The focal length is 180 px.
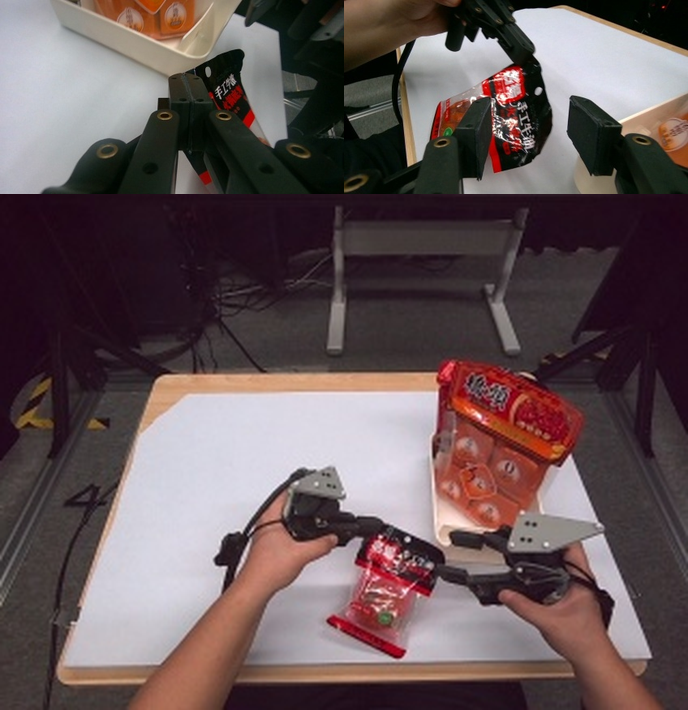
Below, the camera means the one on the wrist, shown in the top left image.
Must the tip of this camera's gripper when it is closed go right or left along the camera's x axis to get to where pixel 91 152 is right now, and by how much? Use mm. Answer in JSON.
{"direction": "left", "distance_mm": 31}

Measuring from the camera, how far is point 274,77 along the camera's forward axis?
294mm

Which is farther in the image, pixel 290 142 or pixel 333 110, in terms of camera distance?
pixel 333 110

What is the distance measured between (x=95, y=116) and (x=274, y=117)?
22.8 centimetres

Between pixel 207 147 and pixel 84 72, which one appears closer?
pixel 207 147

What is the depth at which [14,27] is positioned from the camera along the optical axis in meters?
0.234

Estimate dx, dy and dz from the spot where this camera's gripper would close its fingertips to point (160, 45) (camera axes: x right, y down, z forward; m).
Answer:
(-0.018, -0.052, 0.086)

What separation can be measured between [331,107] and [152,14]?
0.398m

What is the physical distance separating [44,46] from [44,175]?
0.165 metres

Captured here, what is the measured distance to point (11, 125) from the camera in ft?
0.531

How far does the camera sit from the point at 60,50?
0.744 ft

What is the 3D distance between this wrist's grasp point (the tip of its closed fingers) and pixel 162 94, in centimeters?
11.4

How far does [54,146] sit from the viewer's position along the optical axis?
0.159 meters

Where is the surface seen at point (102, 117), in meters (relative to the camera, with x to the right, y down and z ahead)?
(-0.073, 0.022, 0.186)

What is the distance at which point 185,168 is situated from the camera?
17.1cm

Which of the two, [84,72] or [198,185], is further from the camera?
[84,72]

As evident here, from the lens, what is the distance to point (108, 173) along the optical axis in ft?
0.163

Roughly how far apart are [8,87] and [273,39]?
448 millimetres

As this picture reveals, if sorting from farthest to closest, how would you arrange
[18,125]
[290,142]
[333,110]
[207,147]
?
1. [333,110]
2. [18,125]
3. [207,147]
4. [290,142]

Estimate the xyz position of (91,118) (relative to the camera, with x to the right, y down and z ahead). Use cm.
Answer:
(-8.4, 2.3, 18.2)

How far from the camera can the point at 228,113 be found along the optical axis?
7.8 cm

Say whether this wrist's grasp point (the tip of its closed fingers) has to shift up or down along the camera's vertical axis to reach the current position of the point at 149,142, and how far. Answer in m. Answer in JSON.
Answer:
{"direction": "down", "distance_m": 0.020}

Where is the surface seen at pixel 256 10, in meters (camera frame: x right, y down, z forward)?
(0.069, -0.071, 0.144)

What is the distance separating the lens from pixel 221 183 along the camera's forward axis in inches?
2.68

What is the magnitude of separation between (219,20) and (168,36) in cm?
8.2

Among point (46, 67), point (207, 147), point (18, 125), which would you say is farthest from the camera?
point (46, 67)

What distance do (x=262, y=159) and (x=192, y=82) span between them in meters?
0.067
